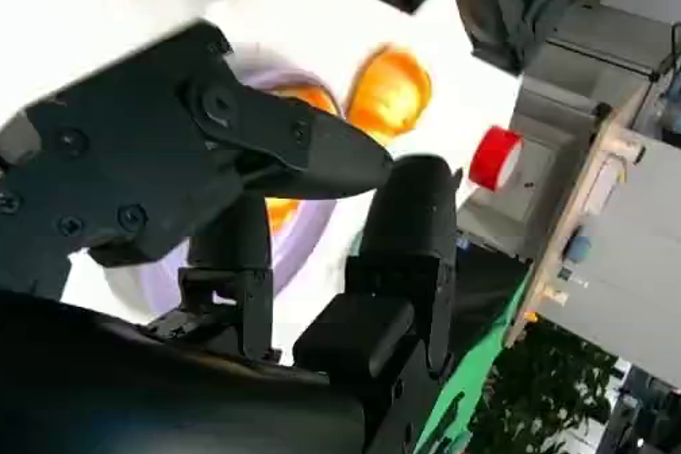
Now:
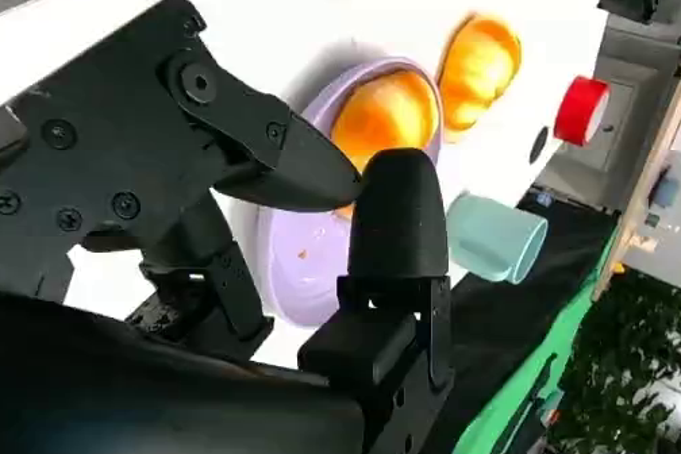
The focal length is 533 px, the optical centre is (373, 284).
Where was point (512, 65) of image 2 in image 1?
[420, 100]
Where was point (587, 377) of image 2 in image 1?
[500, 423]
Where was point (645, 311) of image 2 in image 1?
[557, 362]
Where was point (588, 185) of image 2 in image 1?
[506, 234]
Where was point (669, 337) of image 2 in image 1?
[577, 388]
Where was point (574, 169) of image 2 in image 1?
[493, 217]
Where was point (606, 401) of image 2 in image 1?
[516, 448]
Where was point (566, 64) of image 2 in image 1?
[482, 112]
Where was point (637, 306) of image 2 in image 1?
[550, 356]
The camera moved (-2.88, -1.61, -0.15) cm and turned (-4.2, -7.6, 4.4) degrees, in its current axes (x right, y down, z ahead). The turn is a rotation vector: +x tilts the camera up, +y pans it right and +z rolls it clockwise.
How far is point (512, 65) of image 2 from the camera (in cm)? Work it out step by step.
Same point in image 1: (420, 100)
Lens distortion: small
Without the rotation = (420, 100) rotated by (4.2, 7.6, -4.4) degrees = (478, 45)
Disparity in x = 478 - 512 = -34 px
Pixels from centre = 478 - 373 = 105 px
Depth = (focal length * move right - pixels from centre * move ahead) / disparity = (533 * (-2.88) - 105 * (-0.15)) / (-34) = (-1535.04 - (-15.75)) / (-34) = -1519.29 / (-34) = 44.7 cm
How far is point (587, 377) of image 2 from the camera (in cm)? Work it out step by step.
Same point in image 1: (500, 423)
Lens distortion: small
Without the rotation = (500, 423) rotated by (4.2, 7.6, -4.4) degrees = (584, 374)
Disparity in x = 584 - 587 = -3 px, too small to triangulate
Depth by eye ≈ 389.4 cm
